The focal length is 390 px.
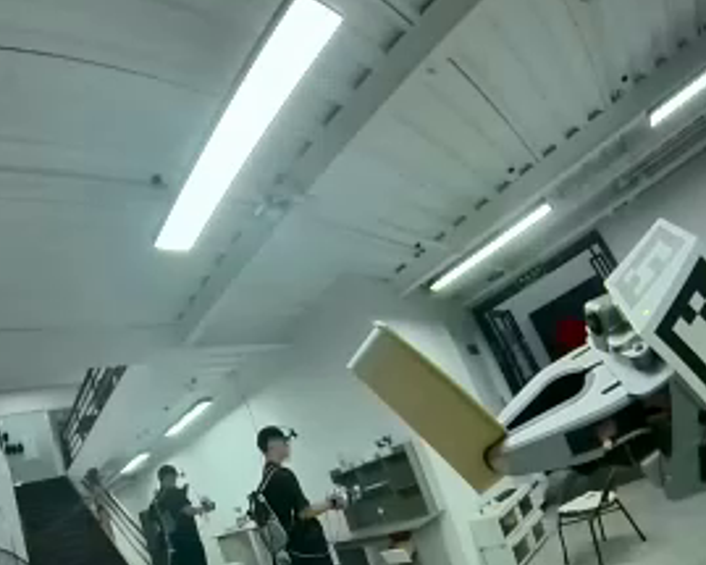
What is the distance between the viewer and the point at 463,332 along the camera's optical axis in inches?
190.71

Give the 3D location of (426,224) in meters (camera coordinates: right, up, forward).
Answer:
(0.621, 0.491, 3.608)

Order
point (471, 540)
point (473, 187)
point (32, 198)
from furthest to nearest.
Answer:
point (473, 187) > point (471, 540) > point (32, 198)

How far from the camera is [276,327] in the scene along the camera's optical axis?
391.7cm

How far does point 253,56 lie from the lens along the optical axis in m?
1.273

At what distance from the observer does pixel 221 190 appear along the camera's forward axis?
1667mm

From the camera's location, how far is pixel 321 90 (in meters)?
2.013

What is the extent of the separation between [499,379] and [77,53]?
5106mm

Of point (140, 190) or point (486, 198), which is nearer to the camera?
point (140, 190)

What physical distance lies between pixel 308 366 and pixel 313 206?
1.689 m

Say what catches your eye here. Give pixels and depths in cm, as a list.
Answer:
- container [431, 398]: 31.3 cm

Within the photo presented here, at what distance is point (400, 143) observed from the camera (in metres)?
2.605

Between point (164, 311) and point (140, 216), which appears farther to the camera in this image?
point (164, 311)

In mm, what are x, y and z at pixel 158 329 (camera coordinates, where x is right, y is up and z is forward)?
(-1529, -324, 2921)

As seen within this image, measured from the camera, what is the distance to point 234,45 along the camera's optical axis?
5.225 feet

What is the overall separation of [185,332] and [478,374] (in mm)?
3272

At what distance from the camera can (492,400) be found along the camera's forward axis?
178.72 inches

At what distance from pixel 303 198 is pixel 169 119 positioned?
845 mm
